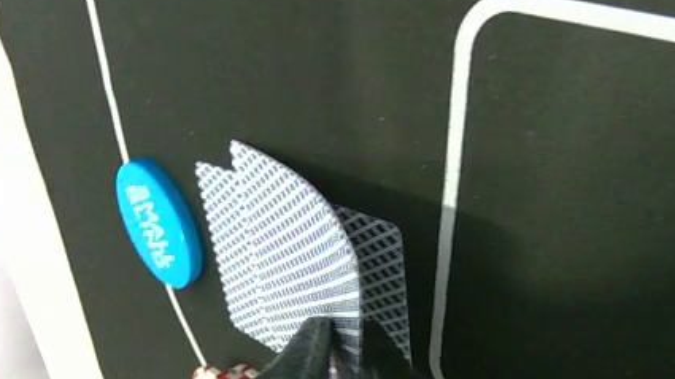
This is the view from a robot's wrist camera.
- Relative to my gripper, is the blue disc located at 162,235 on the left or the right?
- left
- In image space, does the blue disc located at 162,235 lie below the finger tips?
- no
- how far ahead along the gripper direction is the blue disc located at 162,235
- 6.8 cm
